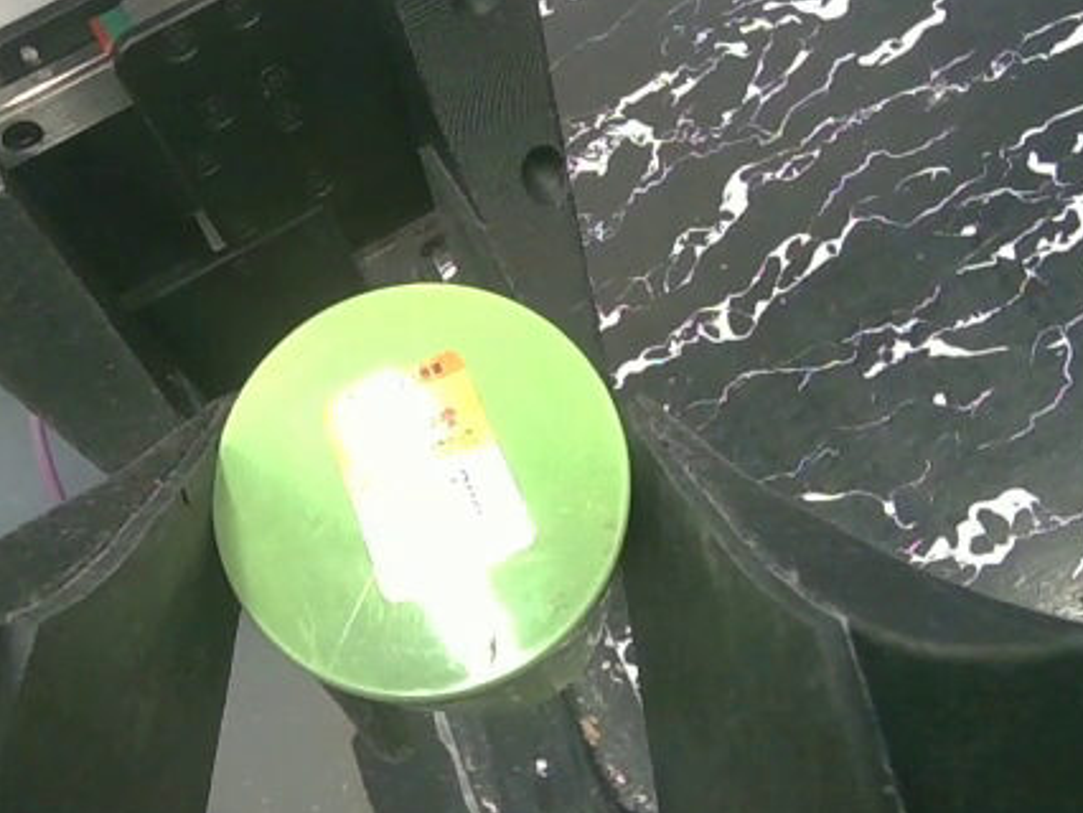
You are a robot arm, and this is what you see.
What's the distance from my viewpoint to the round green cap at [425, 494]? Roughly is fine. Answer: Roughly 0.11m from the viewpoint.
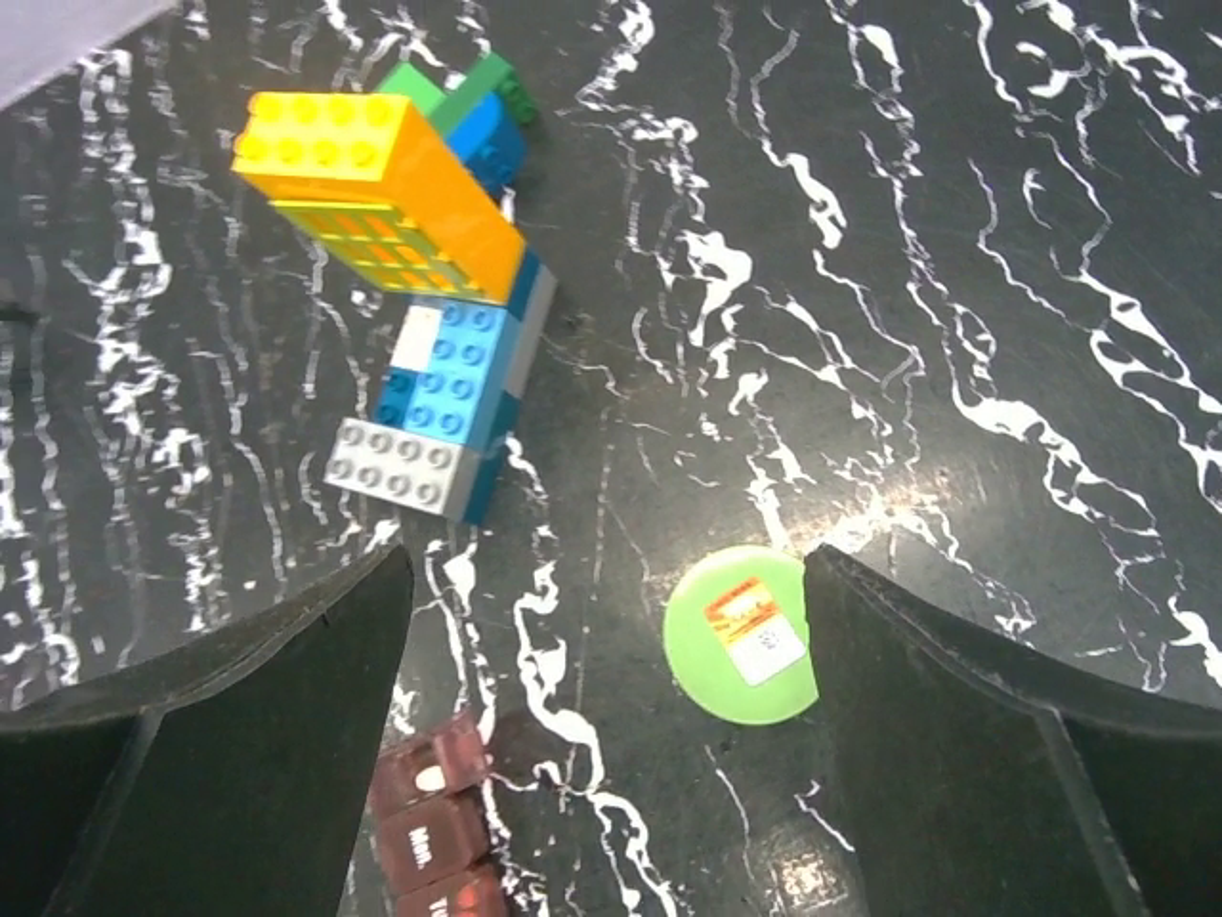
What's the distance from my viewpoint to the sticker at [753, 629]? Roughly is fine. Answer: Roughly 0.21m from the viewpoint.
